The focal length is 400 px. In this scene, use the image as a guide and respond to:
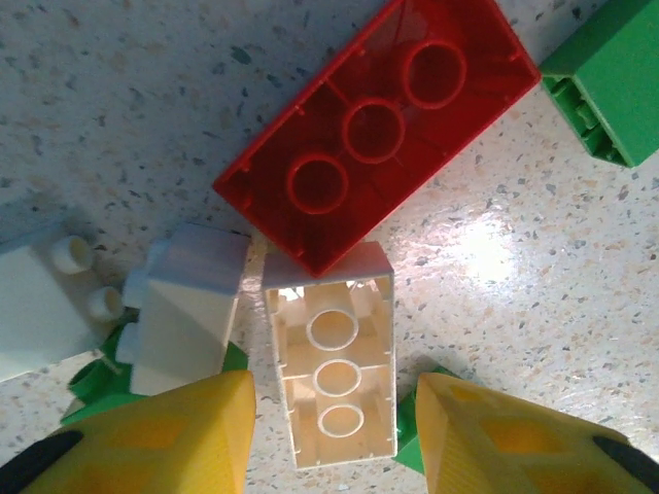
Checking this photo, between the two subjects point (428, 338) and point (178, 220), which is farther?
point (428, 338)

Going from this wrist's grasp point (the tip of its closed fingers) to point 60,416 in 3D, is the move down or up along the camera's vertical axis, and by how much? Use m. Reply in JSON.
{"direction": "down", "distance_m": 0.022}

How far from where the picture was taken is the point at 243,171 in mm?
88

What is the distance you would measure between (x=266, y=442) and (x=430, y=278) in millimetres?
84

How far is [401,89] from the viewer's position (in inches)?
3.17

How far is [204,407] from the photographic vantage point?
0.235 ft

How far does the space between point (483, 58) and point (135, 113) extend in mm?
80

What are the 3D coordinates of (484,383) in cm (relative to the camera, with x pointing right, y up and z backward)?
(5.6, -4.9, -14.3)

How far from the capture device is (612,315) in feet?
0.446

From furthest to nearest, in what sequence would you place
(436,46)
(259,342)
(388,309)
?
(259,342)
(388,309)
(436,46)

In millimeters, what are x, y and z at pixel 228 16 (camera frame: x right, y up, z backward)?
(-23, 52, -90)

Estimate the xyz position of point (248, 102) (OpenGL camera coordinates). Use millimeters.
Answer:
(-20, 35, -98)

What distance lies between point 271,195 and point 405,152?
0.105 ft

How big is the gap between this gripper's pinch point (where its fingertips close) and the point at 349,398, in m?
0.021

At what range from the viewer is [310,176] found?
0.091 m

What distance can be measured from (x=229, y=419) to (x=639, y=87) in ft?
0.371

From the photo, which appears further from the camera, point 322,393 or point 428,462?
point 322,393

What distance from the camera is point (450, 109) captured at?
84mm

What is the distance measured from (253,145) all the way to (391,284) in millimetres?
45

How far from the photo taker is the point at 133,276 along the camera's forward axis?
10.0 centimetres

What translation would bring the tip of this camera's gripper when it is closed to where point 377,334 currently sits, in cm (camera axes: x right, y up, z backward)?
(1.1, 1.1, -1.0)

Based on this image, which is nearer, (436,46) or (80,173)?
(436,46)

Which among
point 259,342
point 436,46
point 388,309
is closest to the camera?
point 436,46

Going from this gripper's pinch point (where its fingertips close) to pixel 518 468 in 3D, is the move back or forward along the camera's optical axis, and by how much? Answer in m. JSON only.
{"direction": "back", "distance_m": 0.038}

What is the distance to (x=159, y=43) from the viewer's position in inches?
3.57

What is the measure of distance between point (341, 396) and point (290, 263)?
1.60 inches

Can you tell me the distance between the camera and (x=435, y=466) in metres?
0.078
